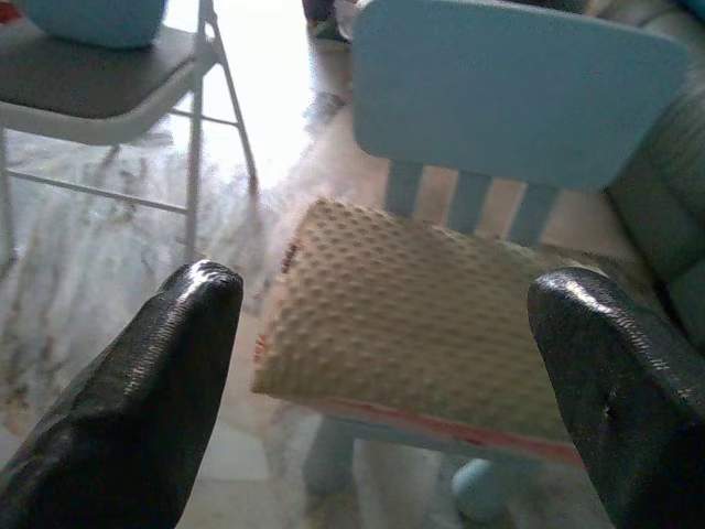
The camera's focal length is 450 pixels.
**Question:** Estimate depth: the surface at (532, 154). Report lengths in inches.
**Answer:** 22 in

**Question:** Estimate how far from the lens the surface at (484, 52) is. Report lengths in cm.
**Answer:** 48 cm

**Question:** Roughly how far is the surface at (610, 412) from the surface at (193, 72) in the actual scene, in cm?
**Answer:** 86 cm

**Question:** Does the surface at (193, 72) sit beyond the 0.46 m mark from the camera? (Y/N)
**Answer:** Y

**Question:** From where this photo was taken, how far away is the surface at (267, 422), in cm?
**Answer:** 80 cm

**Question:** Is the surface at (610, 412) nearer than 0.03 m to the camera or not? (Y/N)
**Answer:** N

